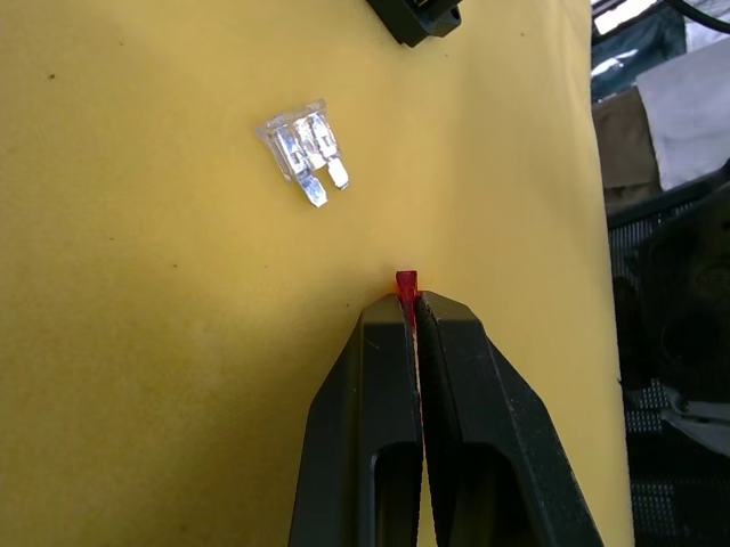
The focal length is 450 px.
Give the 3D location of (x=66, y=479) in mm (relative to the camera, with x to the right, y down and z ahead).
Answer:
(-41, 29, 62)

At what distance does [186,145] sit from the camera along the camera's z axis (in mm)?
85

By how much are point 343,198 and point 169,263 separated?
46 millimetres

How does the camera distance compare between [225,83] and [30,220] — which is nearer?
[30,220]

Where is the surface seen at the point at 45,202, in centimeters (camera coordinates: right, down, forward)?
(-4.8, -1.0, 6.7)

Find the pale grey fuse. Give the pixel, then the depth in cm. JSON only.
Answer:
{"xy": [303, 147], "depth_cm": 9.9}

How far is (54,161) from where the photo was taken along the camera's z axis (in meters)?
0.07

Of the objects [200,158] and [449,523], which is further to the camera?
[200,158]

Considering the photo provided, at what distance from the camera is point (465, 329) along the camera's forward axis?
0.07 metres

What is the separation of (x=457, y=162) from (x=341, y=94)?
53mm

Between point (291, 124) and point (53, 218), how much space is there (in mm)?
50

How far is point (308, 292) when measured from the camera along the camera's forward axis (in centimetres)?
9.6

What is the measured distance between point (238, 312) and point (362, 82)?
78 millimetres

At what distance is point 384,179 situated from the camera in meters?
0.12

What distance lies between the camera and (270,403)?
8.3 cm

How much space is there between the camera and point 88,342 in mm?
67

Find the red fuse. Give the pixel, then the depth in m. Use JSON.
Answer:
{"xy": [405, 284], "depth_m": 0.107}

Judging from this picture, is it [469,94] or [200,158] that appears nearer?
[200,158]

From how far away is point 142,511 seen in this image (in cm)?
6.6
